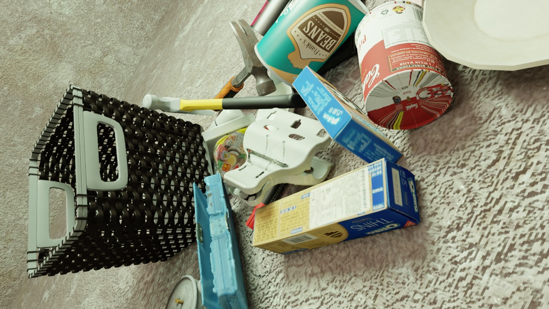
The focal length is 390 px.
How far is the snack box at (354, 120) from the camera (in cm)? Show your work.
Opposite edges: (302, 70), (394, 162)
Physical span ≈ 15.7 cm
Span in pixels = √((394 − 302)² + (162 − 70)²) = 130 px
Distance = focal length × physical span / span in pixels = 390 × 15.7 / 130 = 47.1 cm
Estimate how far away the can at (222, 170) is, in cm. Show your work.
Opposite edges: (225, 162), (228, 194)
Physical span ≈ 6.1 cm
Span in pixels = √((228 − 225)² + (194 − 162)²) = 32 px
Distance = focal length × physical span / span in pixels = 390 × 6.1 / 32 = 74.3 cm
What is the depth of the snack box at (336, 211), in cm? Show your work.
Opposite edges: (253, 226), (416, 188)
Physical span ≈ 19.0 cm
Span in pixels = √((416 − 253)² + (226 − 188)²) = 167 px
Distance = focal length × physical span / span in pixels = 390 × 19.0 / 167 = 44.4 cm
